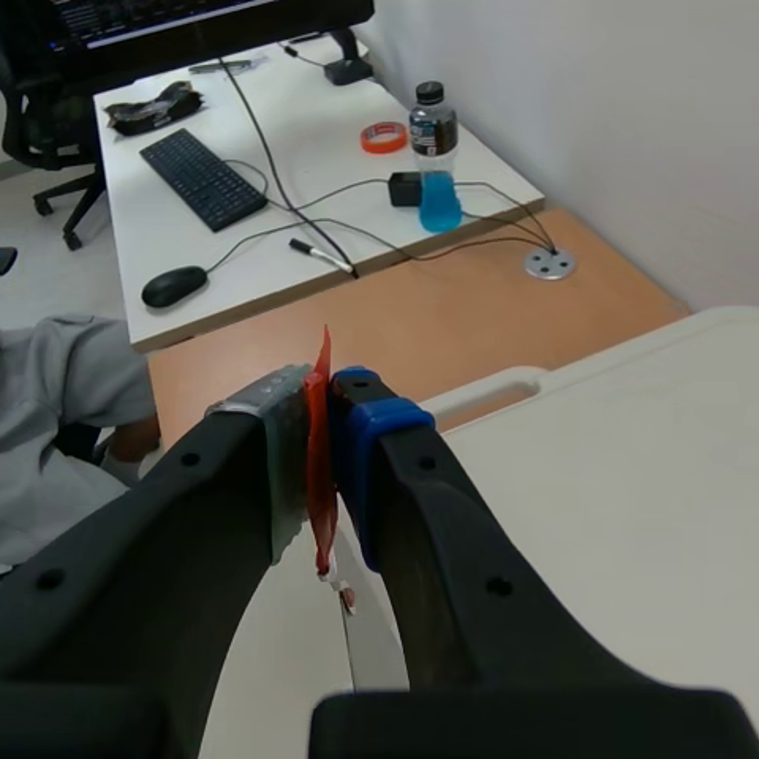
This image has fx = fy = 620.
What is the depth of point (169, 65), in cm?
117.3
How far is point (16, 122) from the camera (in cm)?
222.9
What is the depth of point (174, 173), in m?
1.237
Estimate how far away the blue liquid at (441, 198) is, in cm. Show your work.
Actual size ≈ 9.1 cm
Edges: (441, 173), (441, 231)
Size in pixels = 231 − 173 = 58 px
Depth = focal length × actual size ÷ size in pixels = 620 × 9.1 ÷ 58 = 97.3 cm
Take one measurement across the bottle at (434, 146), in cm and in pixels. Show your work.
Actual size ≈ 22.8 cm
Edges: (432, 82), (438, 231)
Size in pixels = √((438 − 432)² + (231 − 82)²) = 149 px
